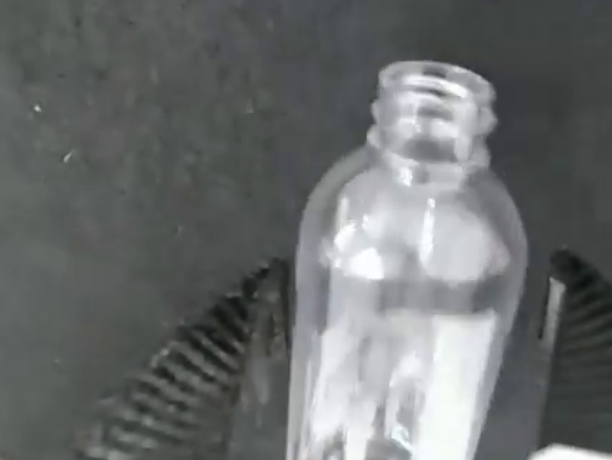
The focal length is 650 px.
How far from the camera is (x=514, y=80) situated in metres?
0.119

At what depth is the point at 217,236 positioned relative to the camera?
0.502 feet

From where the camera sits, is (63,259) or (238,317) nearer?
(238,317)

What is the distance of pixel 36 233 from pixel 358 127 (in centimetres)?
8.4

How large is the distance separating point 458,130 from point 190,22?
0.056 meters

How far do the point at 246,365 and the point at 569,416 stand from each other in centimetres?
4.8

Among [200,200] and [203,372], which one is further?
[200,200]

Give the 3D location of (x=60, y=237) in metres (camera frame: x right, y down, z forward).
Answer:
(-0.059, 0.002, 0.162)

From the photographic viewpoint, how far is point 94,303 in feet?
0.563

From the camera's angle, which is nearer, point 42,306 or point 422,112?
point 422,112

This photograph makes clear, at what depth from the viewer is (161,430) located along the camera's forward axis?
0.305 feet

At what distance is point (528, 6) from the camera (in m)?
0.111

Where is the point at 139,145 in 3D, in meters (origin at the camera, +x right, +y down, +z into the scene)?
(-0.036, -0.019, 0.143)

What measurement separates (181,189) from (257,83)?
0.032 metres

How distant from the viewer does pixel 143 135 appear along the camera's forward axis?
0.465ft

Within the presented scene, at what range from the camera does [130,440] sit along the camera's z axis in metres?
0.091

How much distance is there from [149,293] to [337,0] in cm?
8.8

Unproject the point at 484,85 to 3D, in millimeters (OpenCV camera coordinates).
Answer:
(33, -27, 117)

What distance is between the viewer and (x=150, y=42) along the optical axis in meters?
0.129

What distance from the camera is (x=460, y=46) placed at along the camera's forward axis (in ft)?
0.386

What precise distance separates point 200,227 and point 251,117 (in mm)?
32
